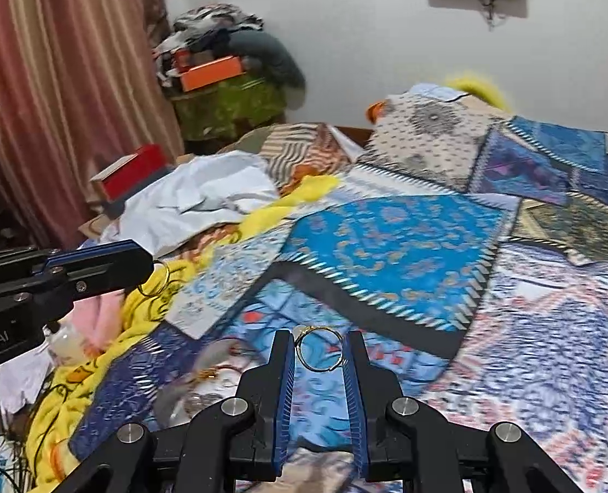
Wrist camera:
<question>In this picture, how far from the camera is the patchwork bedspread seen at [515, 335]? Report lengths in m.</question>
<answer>0.226 m</answer>
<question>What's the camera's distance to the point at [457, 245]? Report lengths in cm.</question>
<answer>34.7 cm</answer>
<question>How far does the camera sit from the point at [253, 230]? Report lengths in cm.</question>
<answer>53.6 cm</answer>
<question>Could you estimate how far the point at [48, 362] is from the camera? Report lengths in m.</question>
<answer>0.530 m</answer>
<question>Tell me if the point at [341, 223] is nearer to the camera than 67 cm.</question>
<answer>Yes</answer>
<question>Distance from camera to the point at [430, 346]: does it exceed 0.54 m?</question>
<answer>No</answer>
